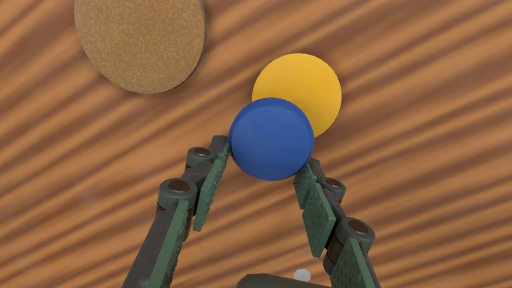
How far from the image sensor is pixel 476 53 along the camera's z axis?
193 millimetres

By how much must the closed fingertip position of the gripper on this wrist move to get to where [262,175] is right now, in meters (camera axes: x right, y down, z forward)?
(0.000, 0.001, 0.002)

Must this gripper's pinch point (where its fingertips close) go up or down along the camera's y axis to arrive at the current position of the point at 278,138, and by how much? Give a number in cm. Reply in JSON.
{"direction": "up", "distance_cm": 2.3}

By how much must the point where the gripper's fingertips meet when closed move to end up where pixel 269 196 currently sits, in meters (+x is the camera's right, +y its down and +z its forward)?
(0.008, 0.029, 0.074)

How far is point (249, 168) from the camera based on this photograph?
0.17 metres

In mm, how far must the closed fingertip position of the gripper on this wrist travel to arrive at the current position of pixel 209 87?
91

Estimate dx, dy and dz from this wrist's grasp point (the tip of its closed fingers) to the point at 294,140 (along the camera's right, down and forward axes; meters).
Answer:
(0.019, -0.022, -0.009)

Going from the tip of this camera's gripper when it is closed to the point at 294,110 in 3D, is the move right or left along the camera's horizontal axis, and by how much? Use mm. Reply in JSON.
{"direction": "right", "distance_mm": 19}

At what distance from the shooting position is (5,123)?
0.789 feet

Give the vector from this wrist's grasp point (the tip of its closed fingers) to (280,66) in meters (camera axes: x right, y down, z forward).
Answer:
(0.014, -0.079, 0.026)

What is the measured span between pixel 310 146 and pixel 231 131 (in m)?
0.05

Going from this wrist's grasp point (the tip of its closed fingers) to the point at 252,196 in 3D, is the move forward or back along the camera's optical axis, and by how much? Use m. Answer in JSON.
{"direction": "forward", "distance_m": 0.076}

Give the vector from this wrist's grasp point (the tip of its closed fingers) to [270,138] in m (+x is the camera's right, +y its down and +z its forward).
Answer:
(0.004, -0.023, -0.009)

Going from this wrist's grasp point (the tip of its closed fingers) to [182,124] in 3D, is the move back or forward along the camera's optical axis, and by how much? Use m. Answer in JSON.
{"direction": "forward", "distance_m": 0.057}

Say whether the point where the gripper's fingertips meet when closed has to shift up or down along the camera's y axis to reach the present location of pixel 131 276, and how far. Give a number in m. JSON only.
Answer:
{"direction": "down", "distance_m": 0.019}

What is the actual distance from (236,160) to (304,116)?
0.171ft

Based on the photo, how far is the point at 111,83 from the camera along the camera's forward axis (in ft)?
0.72

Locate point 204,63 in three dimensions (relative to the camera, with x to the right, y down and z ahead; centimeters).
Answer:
(-4.1, -6.5, 20.9)

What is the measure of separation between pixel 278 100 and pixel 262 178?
0.05 metres

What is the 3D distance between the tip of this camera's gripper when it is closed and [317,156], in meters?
0.08
